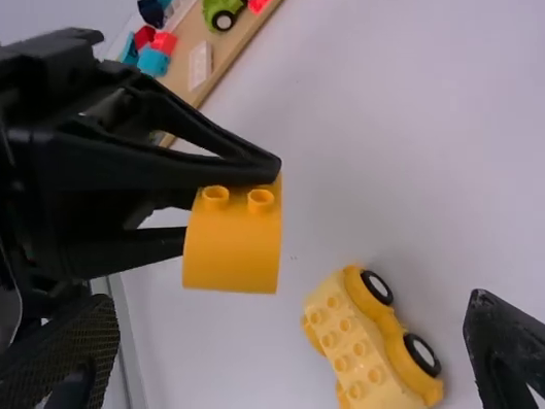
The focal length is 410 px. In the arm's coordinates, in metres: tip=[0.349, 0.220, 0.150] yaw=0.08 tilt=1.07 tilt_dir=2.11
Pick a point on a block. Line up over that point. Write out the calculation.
Block: at (231, 253)
Where the gripper would land: (501, 339)
Error right in the image ≈ -0.035 m
Error up in the image ≈ 0.022 m
Image right, in the arm's axes = (cos(yaw), sin(yaw)) = (cos(0.08), sin(0.08)) = (0.997, 0.080)
Image up, in the arm's axes = (-sin(yaw), cos(yaw)) = (-0.080, 0.997)
Move = error right × image right + error up × image up = -0.035 × (0.997, 0.080) + 0.022 × (-0.080, 0.997) = (-0.037, 0.019) m
Target = tip + move = (0.349, 0.220) + (-0.037, 0.019) = (0.312, 0.239) m
Length of the move = √((-0.037)² + 0.019²) = 0.042 m
Lined up before the move (within 0.02 m)? 0.042 ≥ 0.02, so no
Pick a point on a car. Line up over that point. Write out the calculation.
Car: at (384, 367)
Where the gripper would land: (501, 339)
Error right in the image ≈ -0.053 m
Error up in the image ≈ -0.013 m
Image right, in the arm's axes = (cos(yaw), sin(yaw)) = (cos(0.08), sin(0.08)) = (0.997, 0.080)
Image up, in the arm's axes = (-sin(yaw), cos(yaw)) = (-0.080, 0.997)
Move = error right × image right + error up × image up = -0.053 × (0.997, 0.080) + (-0.013) × (-0.080, 0.997) = (-0.052, -0.017) m
Target = tip + move = (0.349, 0.220) + (-0.052, -0.017) = (0.297, 0.203) m
Length of the move = √((-0.052)² + (-0.017)²) = 0.055 m
Lined up before the move (within 0.02 m)? 0.055 ≥ 0.02, so no
